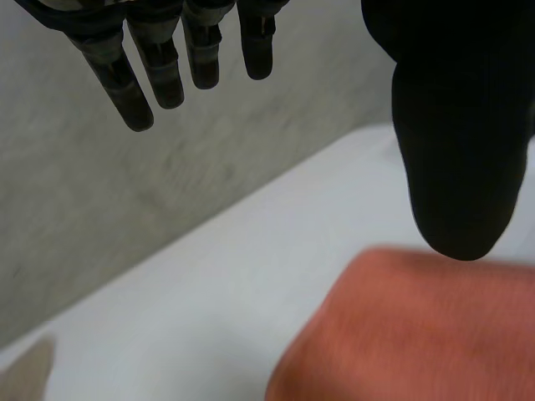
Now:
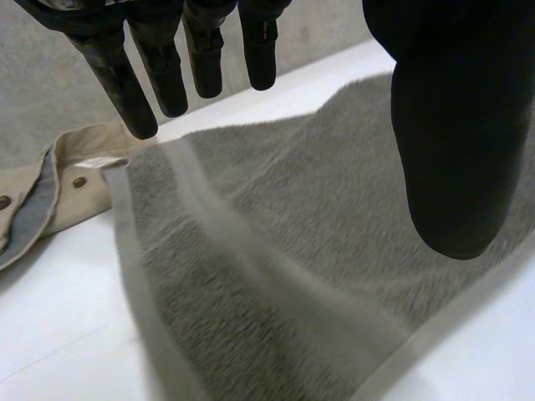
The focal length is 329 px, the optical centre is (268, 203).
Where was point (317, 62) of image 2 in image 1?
[246, 199]
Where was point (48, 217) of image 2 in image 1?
out of view
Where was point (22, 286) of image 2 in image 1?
out of view
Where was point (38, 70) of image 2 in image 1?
out of view
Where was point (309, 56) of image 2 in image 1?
[237, 194]
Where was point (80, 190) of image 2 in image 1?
out of view
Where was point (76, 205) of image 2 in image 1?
out of view
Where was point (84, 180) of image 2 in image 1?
out of view
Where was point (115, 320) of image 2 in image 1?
out of view
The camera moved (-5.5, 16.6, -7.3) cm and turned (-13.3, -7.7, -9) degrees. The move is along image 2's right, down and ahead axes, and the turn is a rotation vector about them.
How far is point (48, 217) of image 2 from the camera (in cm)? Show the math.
Match in image 1: out of view, so can't triangulate
Depth by eye ≈ 34.3 cm
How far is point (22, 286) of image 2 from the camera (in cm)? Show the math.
Match in image 1: out of view, so can't triangulate
Depth by eye ≈ 29.7 cm
